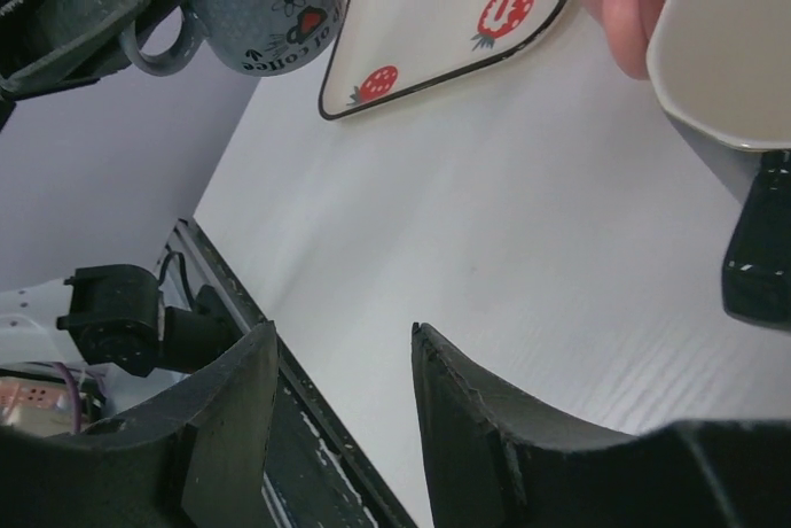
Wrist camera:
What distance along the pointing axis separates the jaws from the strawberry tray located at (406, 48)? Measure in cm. 34.8
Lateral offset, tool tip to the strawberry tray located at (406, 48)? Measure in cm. 5.2 to the right
